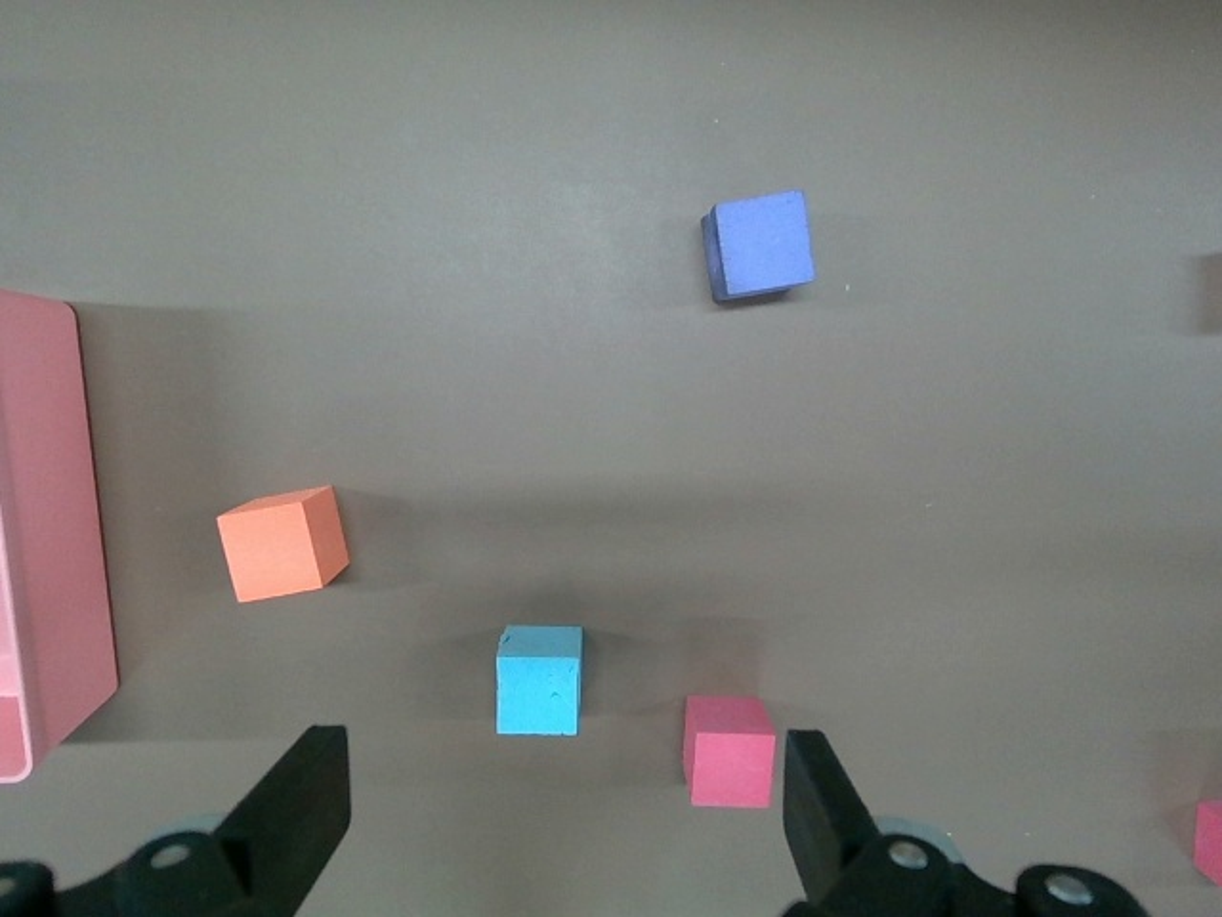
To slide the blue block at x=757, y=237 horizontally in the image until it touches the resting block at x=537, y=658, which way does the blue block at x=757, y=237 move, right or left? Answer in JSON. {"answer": "left"}
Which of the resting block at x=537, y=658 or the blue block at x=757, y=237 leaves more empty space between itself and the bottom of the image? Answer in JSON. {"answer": "the blue block"}
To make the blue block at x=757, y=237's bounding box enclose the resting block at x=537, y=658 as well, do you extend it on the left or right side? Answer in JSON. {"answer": "left"}
